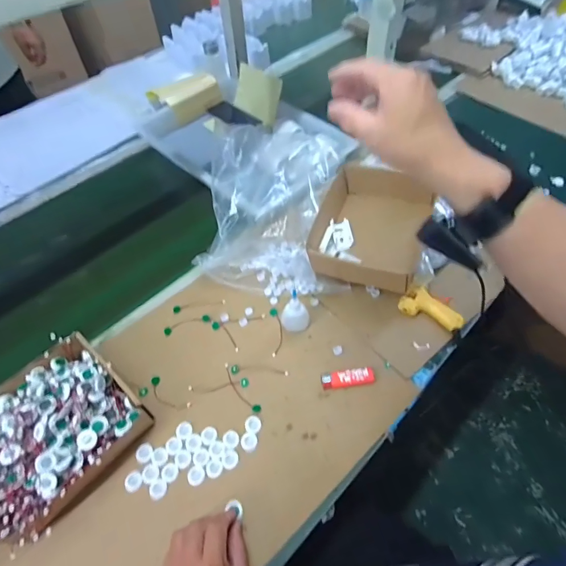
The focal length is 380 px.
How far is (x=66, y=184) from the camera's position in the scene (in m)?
0.894

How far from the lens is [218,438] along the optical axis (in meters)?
0.552

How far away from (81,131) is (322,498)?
1080mm

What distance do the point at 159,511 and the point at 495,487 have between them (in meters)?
1.067

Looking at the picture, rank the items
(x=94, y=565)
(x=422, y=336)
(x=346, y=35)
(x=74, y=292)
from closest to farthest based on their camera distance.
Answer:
(x=94, y=565)
(x=422, y=336)
(x=74, y=292)
(x=346, y=35)

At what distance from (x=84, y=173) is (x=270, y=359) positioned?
0.663 metres

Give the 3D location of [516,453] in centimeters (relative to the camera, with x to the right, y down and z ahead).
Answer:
(73.5, 53.6, 119.5)

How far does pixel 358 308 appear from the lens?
66.7 centimetres

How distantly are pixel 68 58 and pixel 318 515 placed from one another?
257.6 centimetres

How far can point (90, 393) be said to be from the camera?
515 millimetres

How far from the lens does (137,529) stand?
490 millimetres

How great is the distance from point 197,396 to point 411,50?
3.911 feet

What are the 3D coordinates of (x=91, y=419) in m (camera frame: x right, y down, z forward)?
(-0.254, 0.181, 0.504)

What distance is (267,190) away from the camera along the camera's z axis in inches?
29.60

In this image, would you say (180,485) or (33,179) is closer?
(180,485)

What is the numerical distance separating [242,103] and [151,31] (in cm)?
172.3

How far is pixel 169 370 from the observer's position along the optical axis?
2.008 ft

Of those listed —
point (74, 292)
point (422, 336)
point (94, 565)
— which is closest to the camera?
point (94, 565)

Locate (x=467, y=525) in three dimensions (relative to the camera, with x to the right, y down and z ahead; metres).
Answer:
(0.531, 0.700, 1.097)

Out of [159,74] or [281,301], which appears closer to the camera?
[281,301]

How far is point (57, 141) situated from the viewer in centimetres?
102.0

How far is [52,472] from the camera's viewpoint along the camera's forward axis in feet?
1.502
